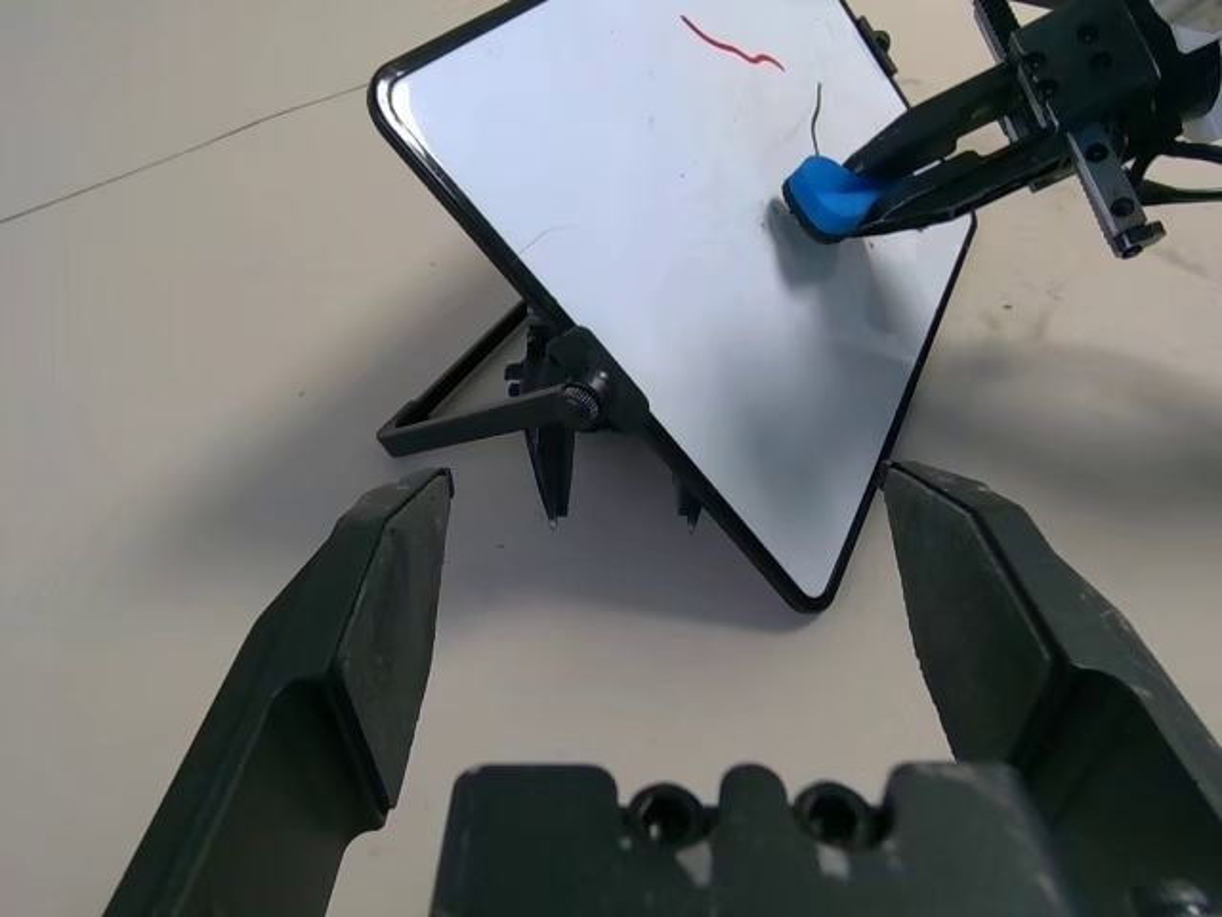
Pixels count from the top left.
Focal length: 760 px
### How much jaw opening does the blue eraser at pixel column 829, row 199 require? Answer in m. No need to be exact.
0.03

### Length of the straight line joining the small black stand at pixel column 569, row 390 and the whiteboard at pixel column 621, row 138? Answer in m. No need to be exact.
0.09

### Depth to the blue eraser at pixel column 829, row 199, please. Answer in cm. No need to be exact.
28

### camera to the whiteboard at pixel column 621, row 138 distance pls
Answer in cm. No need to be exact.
24

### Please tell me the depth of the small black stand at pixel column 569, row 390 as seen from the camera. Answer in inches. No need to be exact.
8

